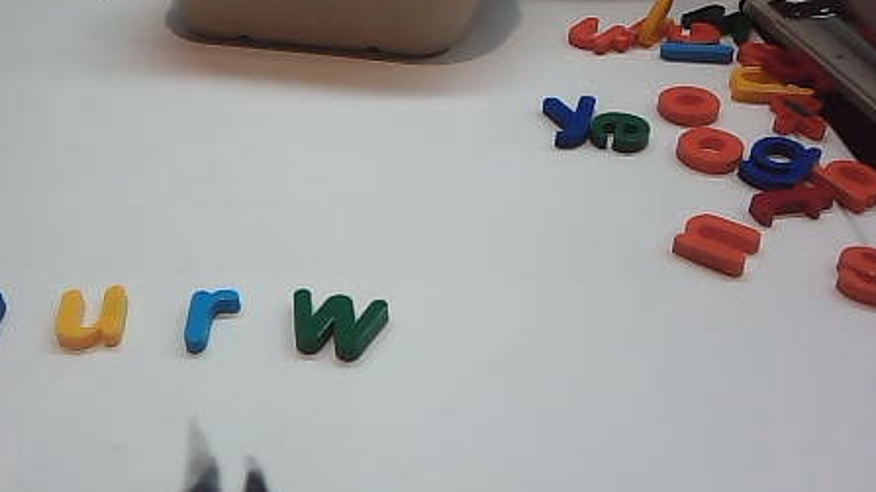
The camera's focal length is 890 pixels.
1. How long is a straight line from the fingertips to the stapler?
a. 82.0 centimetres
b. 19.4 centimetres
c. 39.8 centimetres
c
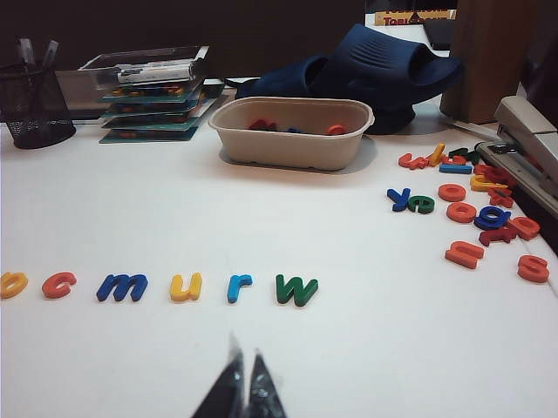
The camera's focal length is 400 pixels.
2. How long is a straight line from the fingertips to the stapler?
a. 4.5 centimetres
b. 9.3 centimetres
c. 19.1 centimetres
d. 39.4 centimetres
d
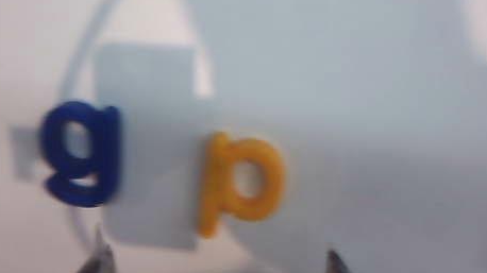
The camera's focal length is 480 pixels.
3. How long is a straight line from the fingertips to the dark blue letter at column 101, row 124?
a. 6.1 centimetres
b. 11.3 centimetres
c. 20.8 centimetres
a
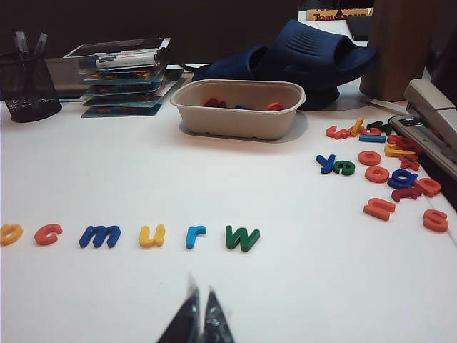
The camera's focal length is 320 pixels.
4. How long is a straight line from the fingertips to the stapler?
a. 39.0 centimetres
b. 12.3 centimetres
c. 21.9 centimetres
a
